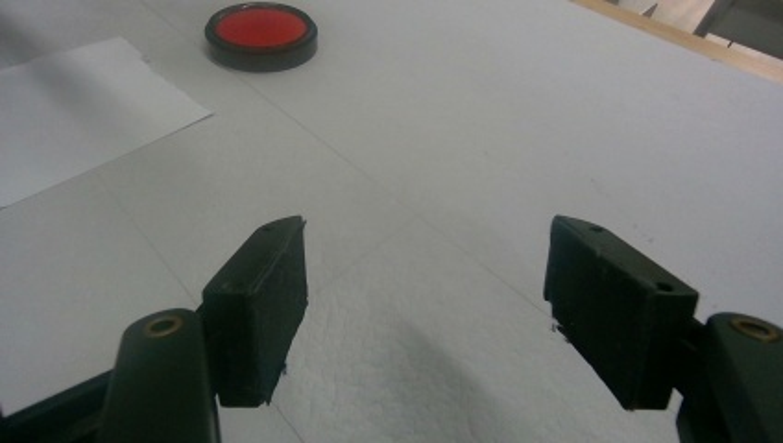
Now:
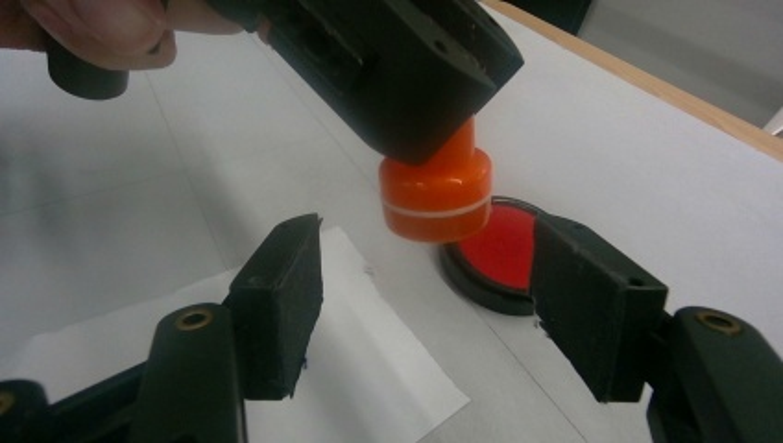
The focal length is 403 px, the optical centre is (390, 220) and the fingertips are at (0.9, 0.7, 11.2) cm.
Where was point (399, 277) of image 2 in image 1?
[171, 60]
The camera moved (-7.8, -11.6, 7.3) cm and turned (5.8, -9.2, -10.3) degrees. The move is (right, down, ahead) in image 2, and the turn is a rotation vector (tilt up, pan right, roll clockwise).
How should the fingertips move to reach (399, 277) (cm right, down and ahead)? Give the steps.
Same point in image 1: (171, 60)
Lens distortion: small
With the camera's turn undone = (171, 60) rotated by (-5.8, 9.2, 10.3) degrees = (279, 87)
Shift in y = 87 − 277 = -190 px
Pixels from centre = 87 − 220 = -133 px
Depth = (focal length × move down − pixels from centre × move ahead) ÷ shift = (403 × (-11.6) − (-133) × 7.3) ÷ (-190) = (-4674.8 − (-970.9)) ÷ (-190) = -3703.9 ÷ (-190) = 19.5 cm
Right of the camera = (x − centre x) × depth ÷ focal length = (399 − 390) × 19.5 ÷ 403 = 0.4 cm
Down from the camera = (y − centre y) × depth ÷ focal length = (277 − 220) × 19.5 ÷ 403 = 2.8 cm
From the fingertips = (right, down, depth) − fingertips = (0.4, 2.8, 19.5) − (0.9, 0.7, 11.2) = (-0.5, 2.1, 8.3) cm
Between the fingers? no
